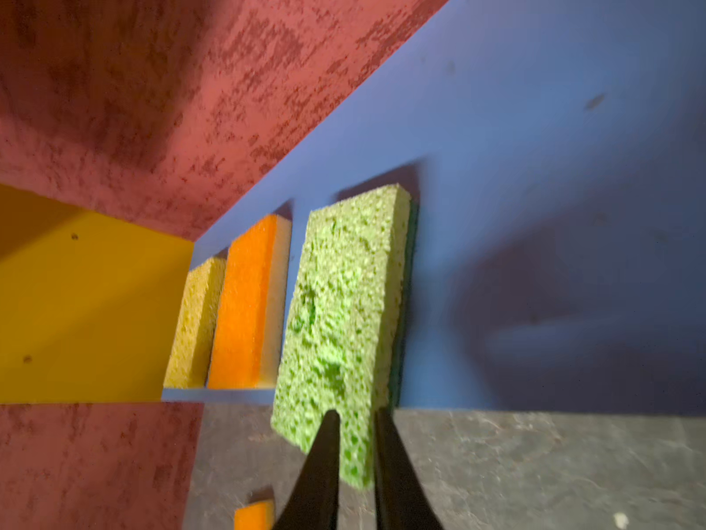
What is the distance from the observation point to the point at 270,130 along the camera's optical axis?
338 mm

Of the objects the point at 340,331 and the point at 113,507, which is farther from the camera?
the point at 113,507

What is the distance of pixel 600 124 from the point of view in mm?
99

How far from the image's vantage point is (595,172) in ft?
0.32

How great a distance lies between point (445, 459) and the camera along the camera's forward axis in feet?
0.82

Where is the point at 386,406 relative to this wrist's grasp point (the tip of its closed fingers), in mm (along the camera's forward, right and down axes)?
(22, 13, 3)

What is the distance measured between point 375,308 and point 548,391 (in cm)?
6.3

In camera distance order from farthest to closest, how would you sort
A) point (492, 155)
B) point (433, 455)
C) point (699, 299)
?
point (433, 455) → point (492, 155) → point (699, 299)

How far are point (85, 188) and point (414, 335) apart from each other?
1.918 feet

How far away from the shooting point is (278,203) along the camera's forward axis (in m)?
0.26

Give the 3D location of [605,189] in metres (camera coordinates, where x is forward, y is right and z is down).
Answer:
(0.094, 0.080, -0.022)

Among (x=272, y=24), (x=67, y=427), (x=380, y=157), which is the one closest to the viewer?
(x=380, y=157)

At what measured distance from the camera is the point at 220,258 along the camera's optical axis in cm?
33.6

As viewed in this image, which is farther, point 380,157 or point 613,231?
point 380,157

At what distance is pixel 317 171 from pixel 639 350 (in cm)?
20.1

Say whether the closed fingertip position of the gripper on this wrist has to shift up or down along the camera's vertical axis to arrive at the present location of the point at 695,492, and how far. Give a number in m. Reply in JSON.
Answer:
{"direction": "down", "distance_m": 0.061}

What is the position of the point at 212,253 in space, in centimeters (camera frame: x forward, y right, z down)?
(36.7, -17.5, -1.4)

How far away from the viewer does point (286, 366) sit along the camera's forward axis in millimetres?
159

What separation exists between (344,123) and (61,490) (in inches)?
28.37

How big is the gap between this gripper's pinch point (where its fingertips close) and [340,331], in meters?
0.04

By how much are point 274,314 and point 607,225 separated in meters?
0.18

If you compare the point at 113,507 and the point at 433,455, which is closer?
the point at 433,455

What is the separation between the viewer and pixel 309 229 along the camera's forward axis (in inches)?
6.98

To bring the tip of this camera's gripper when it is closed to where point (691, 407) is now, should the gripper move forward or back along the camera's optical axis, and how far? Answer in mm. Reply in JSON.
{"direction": "back", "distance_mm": 24}

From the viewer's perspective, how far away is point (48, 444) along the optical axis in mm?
499

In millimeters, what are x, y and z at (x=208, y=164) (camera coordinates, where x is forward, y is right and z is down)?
(398, -195, -127)

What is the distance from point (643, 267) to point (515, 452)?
186 millimetres
